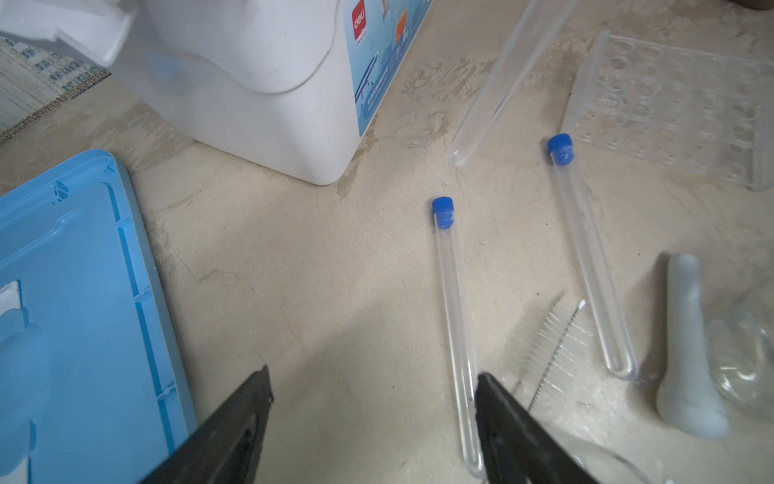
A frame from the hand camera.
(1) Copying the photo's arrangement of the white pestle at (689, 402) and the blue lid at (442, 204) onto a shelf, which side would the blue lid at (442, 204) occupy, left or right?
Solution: left
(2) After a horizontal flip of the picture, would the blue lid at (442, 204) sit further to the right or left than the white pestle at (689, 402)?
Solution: right
